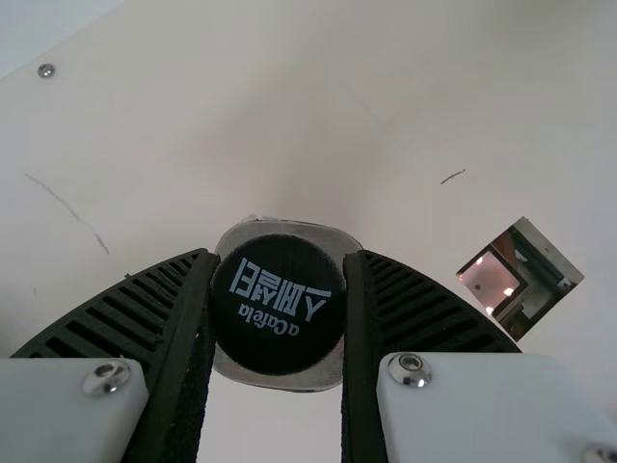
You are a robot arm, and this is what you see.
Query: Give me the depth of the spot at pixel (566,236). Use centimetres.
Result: 28 cm
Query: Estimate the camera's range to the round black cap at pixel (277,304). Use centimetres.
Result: 10 cm
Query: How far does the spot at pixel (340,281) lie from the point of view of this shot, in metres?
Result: 0.11 m
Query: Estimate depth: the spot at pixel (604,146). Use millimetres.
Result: 294 mm
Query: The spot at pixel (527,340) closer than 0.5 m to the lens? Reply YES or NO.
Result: YES
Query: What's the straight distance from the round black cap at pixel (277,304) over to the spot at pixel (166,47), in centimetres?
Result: 32 cm
